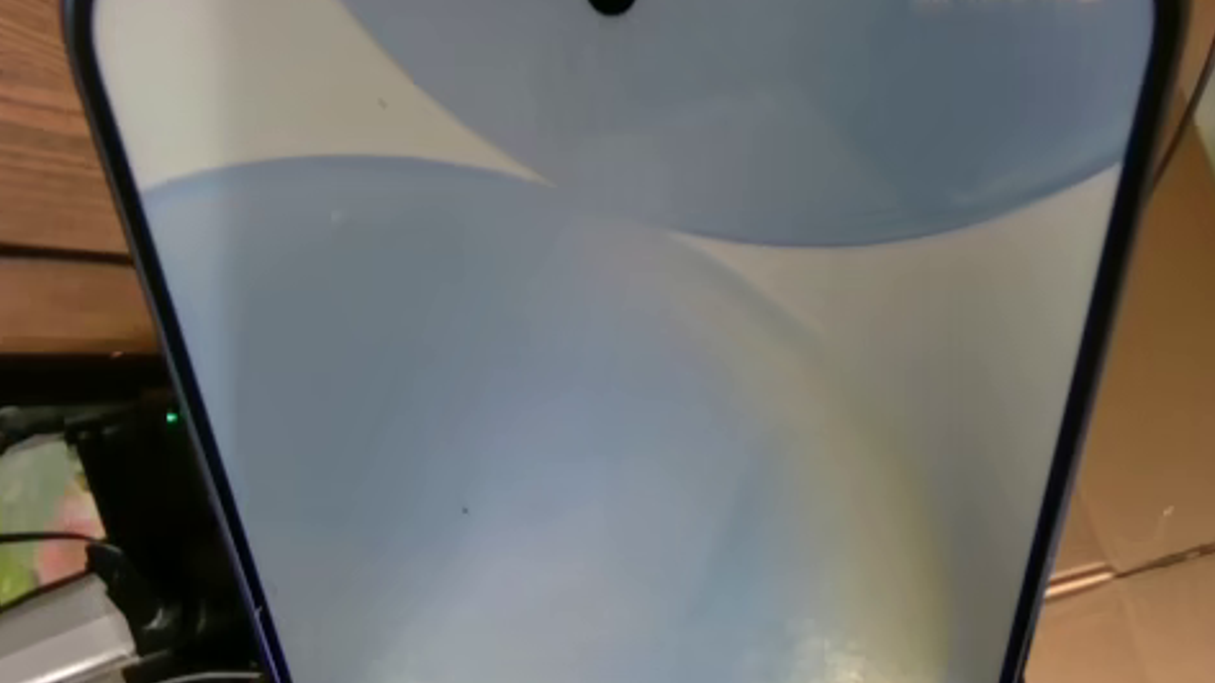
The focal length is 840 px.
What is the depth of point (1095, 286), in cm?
6.4
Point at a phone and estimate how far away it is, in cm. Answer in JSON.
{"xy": [628, 242], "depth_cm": 6.3}
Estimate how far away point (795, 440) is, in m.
0.070
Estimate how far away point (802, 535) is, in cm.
7.4
